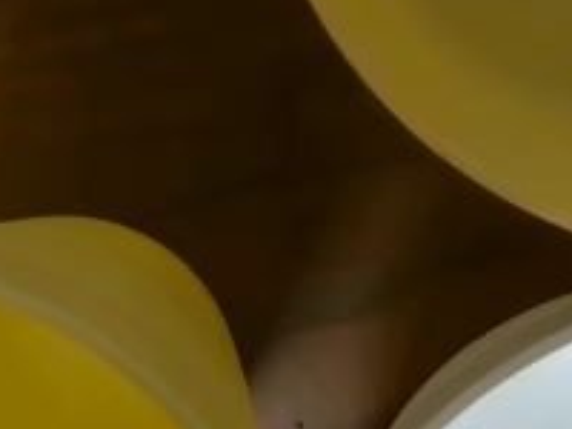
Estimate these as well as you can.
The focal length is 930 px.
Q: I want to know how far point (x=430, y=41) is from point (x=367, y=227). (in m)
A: 0.03 m
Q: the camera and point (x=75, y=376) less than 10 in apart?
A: yep
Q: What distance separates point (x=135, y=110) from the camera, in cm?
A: 16 cm
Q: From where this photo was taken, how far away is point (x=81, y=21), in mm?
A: 154 mm
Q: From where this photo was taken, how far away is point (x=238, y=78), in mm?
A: 155 mm
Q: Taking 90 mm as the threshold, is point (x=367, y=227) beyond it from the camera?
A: yep
